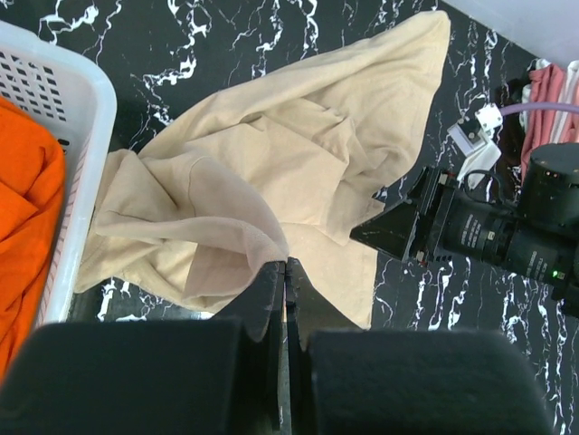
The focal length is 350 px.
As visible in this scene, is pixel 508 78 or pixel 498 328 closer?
pixel 498 328

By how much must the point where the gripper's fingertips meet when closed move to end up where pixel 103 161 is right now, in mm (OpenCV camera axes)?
(-143, -65, 121)

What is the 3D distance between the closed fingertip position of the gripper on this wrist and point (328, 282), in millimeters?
322

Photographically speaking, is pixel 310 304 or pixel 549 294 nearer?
pixel 310 304

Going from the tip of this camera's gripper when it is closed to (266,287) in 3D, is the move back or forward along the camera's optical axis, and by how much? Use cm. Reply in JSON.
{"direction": "back", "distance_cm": 4.4}

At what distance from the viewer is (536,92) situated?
61.5cm

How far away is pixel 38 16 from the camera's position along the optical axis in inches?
13.63

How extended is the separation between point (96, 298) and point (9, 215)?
4.37 inches

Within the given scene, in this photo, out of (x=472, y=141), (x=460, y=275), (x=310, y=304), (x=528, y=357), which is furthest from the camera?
(x=528, y=357)

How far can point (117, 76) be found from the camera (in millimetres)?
372

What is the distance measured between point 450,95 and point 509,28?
18.4cm

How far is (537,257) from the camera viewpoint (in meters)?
0.30

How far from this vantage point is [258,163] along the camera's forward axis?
16.09 inches

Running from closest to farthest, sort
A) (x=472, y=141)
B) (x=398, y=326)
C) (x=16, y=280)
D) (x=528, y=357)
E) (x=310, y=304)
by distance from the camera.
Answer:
1. (x=310, y=304)
2. (x=16, y=280)
3. (x=472, y=141)
4. (x=398, y=326)
5. (x=528, y=357)

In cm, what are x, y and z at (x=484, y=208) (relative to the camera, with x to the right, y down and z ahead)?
(18.3, -1.1, 33.1)

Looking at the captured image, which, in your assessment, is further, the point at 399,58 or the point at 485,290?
the point at 485,290

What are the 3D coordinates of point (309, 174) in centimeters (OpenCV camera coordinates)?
(2.3, -5.6, 42.7)

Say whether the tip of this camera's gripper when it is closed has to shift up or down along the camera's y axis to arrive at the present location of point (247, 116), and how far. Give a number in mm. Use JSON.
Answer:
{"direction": "up", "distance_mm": 134}

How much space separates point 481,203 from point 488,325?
333 millimetres

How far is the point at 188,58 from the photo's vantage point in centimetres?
40.2

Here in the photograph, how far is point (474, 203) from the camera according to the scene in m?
0.34

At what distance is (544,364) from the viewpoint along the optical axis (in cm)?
62.6

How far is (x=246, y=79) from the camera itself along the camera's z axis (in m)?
0.43

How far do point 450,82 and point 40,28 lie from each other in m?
0.55

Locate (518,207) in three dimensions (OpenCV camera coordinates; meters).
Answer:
(0.194, -0.012, 0.297)

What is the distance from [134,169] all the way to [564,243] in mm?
369

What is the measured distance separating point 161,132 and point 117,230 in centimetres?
14.2
